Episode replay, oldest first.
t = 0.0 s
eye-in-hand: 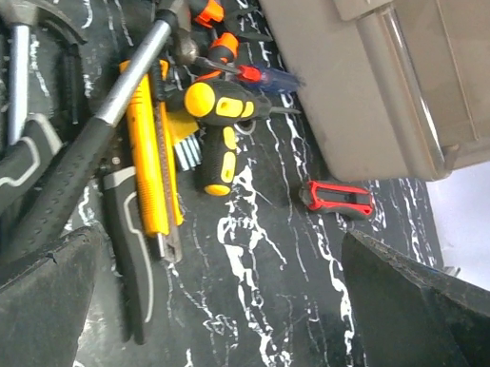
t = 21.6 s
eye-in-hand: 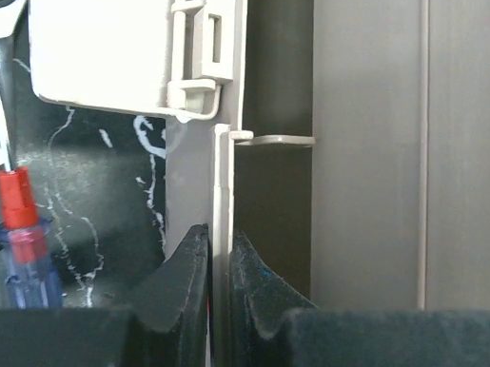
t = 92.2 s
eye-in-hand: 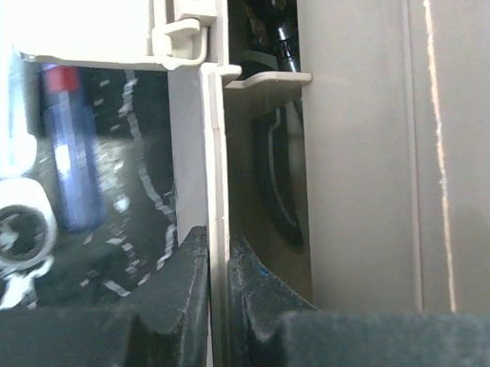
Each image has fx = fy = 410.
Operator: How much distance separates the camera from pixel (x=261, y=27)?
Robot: It's roughly 21.0 cm from the lens.
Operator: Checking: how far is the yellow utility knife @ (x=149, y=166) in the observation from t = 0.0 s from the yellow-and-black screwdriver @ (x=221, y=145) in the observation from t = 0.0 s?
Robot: Around 6.5 cm, point to point.
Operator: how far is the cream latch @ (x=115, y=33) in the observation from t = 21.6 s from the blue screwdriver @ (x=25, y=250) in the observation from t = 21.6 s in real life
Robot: I get 9.6 cm.
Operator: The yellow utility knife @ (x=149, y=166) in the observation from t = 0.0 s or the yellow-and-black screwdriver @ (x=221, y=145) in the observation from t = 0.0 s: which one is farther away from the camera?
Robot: The yellow-and-black screwdriver sits farther back.
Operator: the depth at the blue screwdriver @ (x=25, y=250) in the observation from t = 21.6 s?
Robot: That's 16.0 cm.
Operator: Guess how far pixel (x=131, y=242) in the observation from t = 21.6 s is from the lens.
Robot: Looks like 21.2 cm.
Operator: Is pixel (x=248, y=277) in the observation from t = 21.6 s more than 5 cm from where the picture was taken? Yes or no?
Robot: yes
